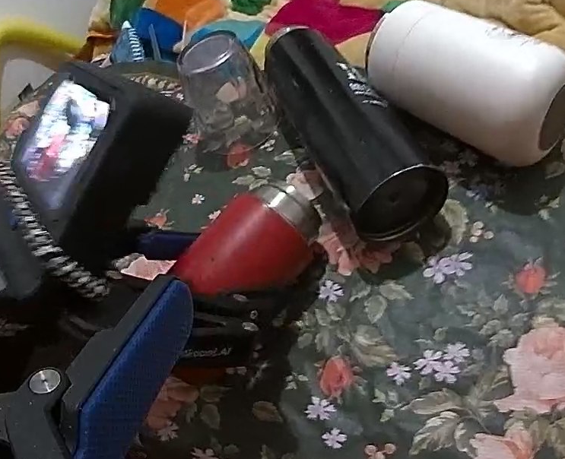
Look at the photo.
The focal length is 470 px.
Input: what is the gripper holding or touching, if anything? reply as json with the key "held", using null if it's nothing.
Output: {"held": "red flask"}
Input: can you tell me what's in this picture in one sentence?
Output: a gripper with blue pads is around a red flask with a silver top, with a black flask, a white flask and a clear glass or jar lying nearby on a dark floral cloth.
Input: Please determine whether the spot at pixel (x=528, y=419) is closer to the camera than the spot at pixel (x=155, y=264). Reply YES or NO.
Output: YES
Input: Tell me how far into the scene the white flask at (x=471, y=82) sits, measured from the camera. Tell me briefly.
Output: Roughly 25.1 centimeters from the viewpoint.
